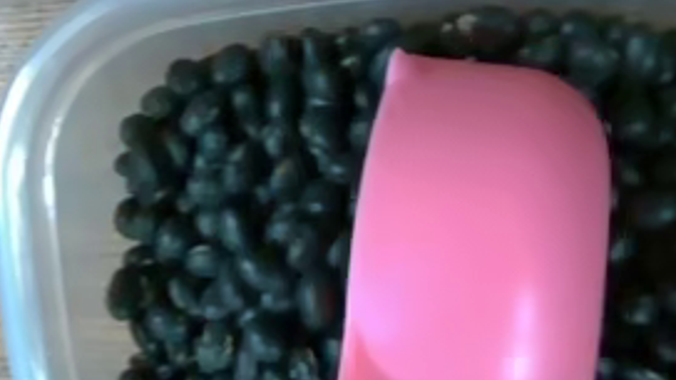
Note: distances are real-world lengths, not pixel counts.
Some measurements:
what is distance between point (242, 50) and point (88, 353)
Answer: 0.069 meters
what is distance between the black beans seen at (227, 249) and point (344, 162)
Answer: 0.031 meters
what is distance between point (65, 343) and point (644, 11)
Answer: 0.129 meters
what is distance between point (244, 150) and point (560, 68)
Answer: 0.065 meters
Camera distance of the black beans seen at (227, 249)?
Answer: 0.168 meters
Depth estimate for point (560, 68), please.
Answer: 0.159 meters
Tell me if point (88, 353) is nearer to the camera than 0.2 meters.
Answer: Yep
